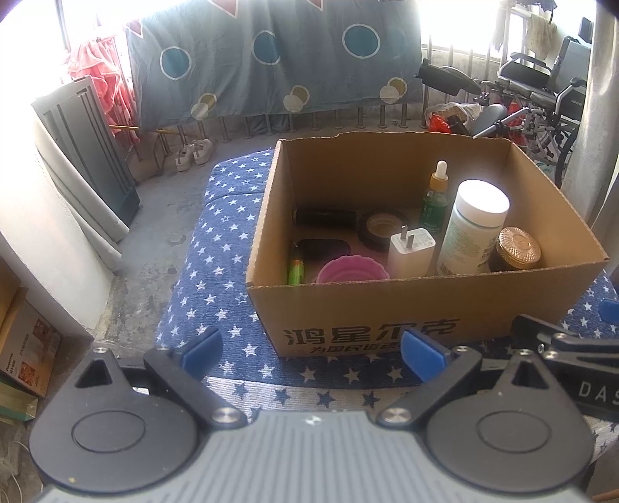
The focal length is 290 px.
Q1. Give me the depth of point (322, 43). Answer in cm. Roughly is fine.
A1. about 132 cm

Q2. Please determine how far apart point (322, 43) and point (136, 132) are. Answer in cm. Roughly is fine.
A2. about 139 cm

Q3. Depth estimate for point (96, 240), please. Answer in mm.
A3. about 896 mm

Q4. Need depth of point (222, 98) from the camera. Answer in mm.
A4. about 1538 mm

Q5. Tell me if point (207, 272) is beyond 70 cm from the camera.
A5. no

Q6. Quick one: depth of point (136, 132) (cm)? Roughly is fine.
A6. about 163 cm

